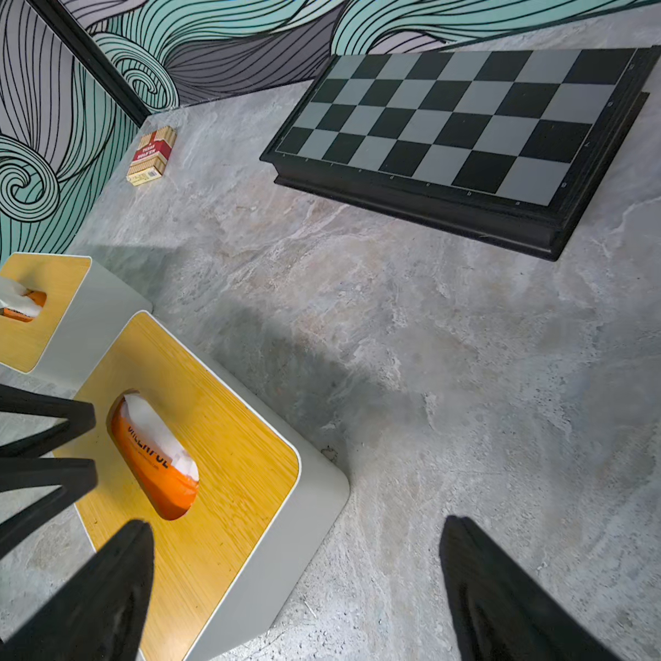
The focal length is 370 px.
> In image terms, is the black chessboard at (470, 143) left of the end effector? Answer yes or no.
No.
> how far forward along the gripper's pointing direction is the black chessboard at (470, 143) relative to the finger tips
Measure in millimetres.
Ignoring sideways offset, the black chessboard at (470, 143) is ahead of the fingertips along the gripper's pointing direction by 269 millimetres.
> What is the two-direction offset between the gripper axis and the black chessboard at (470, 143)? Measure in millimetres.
To center the black chessboard at (470, 143) on the tool axis, the gripper moves 142 millimetres right and 77 millimetres up.
